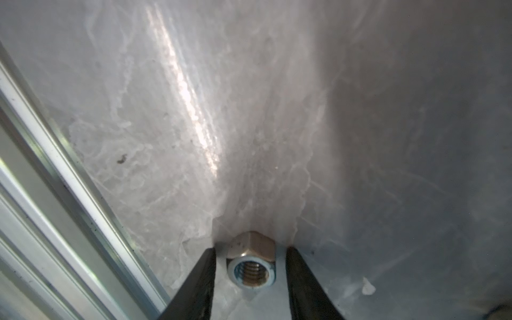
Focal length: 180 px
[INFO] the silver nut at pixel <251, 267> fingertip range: 0.006m.
